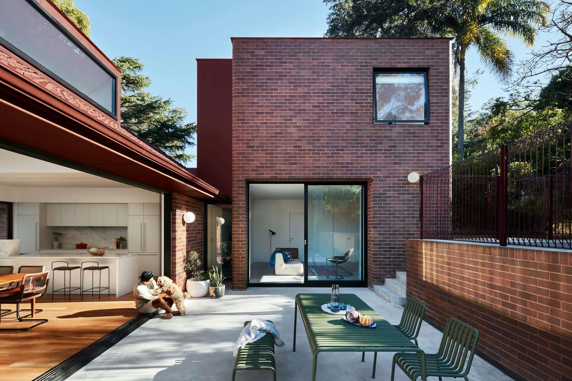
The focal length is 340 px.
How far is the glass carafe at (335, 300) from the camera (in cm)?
362.5
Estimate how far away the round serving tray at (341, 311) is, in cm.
354.3
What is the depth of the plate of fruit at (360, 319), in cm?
311.9
